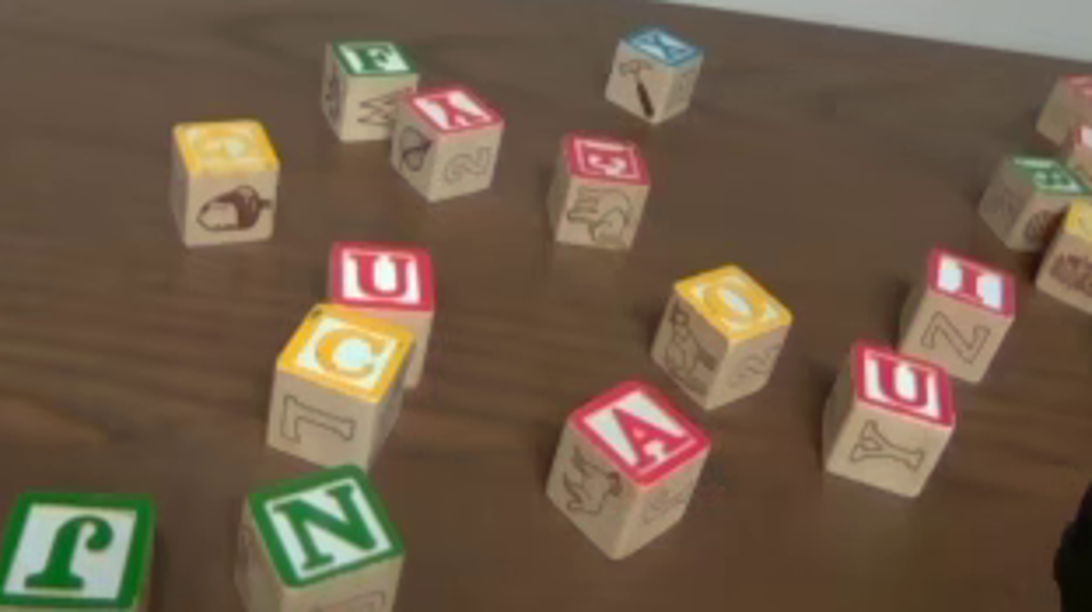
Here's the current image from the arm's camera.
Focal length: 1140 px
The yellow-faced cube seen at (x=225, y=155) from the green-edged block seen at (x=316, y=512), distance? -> around 14.8 centimeters
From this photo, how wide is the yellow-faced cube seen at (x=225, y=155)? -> around 3.4 centimeters
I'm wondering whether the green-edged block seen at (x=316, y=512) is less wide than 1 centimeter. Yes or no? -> no
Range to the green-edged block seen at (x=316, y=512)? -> around 26.2 centimeters
